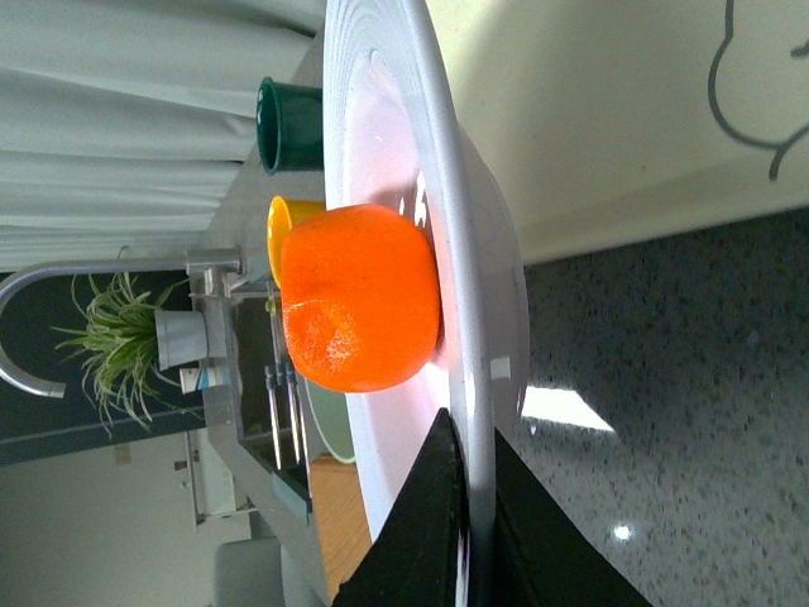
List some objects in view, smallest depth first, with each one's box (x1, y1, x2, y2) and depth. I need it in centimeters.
orange fruit: [281, 204, 440, 392], 13.5 cm
dark green cup: [257, 77, 324, 175], 39.3 cm
yellow cup: [267, 196, 326, 288], 39.4 cm
wooden cutting board: [308, 455, 372, 601], 50.2 cm
white curtain: [0, 0, 325, 271], 62.3 cm
chrome faucet: [0, 248, 243, 398], 88.9 cm
green plant: [54, 272, 186, 436], 134.1 cm
white plant pot: [154, 310, 209, 371], 143.6 cm

